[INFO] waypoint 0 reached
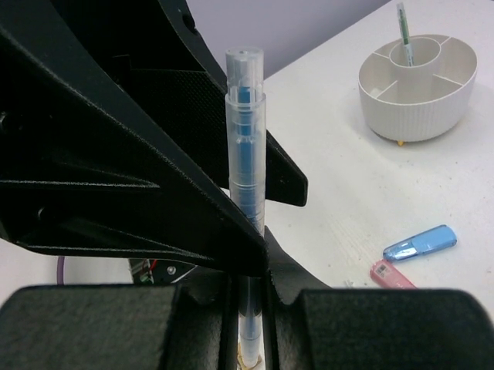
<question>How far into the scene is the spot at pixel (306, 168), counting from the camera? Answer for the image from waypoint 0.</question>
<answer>It's about 20.0 inches away.</answer>
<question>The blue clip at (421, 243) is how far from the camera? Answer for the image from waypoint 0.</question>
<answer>14.5 inches from the camera.</answer>
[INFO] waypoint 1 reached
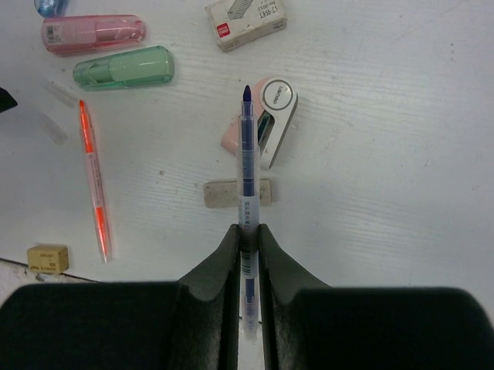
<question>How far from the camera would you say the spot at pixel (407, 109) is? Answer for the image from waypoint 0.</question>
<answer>Roughly 15.4 inches.</answer>
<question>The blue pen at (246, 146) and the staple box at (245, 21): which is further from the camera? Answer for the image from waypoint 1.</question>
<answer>That would be the staple box.</answer>
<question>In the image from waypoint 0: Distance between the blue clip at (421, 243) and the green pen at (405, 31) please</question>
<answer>Straight line: 11.1 inches.</answer>
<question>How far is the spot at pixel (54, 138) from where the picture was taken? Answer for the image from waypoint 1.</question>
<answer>The camera is 10.6 inches from the spot at pixel (54, 138).</answer>
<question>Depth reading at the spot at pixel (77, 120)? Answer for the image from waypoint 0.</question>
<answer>Maybe 2.8 inches.</answer>
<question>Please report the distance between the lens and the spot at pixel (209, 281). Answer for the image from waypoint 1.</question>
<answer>The depth is 3.2 inches.</answer>
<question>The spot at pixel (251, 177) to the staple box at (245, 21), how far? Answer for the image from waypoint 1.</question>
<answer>Straight line: 5.8 inches.</answer>
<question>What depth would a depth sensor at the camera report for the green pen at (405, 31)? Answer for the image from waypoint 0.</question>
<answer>15.9 inches or so.</answer>
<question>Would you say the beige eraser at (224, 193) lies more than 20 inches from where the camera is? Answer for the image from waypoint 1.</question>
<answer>No</answer>
